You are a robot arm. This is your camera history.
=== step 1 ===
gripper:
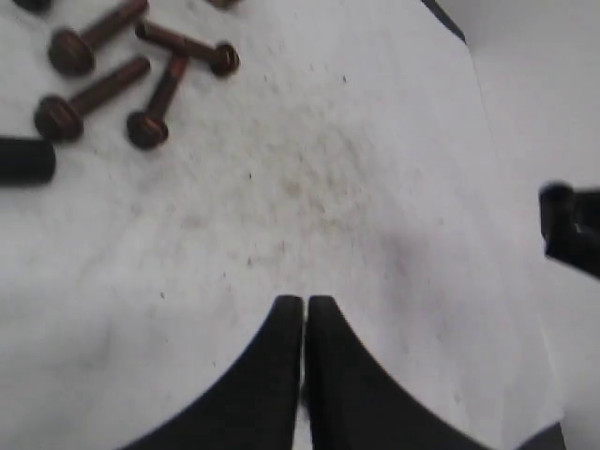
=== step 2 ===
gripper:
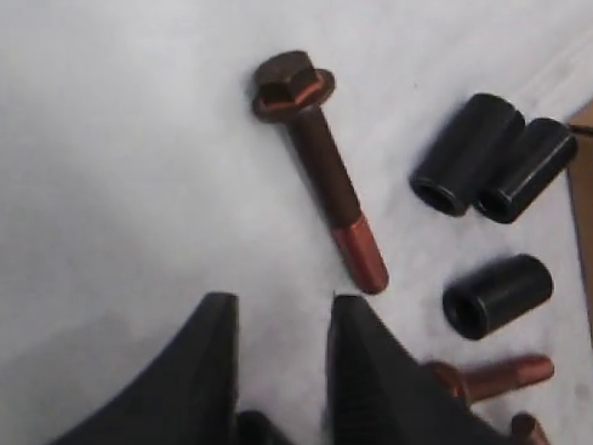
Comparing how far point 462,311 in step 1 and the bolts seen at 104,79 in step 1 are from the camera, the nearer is the bolts seen at 104,79 in step 1.
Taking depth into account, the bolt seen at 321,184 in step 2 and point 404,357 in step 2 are 6.3 centimeters apart.
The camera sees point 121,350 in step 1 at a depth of 20.3 centimeters.
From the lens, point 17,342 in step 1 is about 17.3 centimeters away.
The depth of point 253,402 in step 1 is 7.0 centimeters.
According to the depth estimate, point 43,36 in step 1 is 21.1 centimeters from the camera.
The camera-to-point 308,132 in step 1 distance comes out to 36.4 centimeters.
